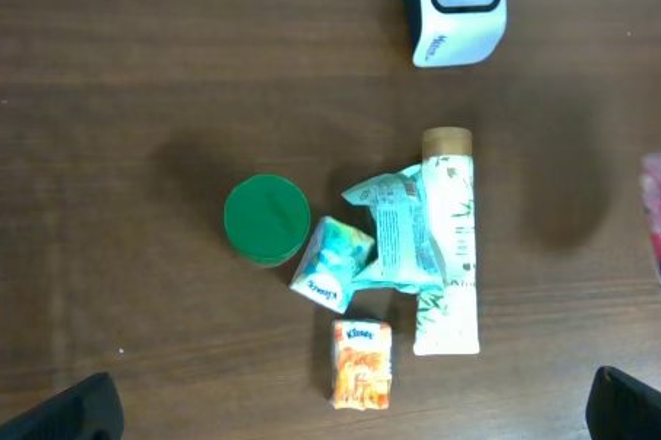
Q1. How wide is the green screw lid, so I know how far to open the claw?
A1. 6.4 centimetres

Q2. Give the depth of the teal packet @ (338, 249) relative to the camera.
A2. 41.9 centimetres

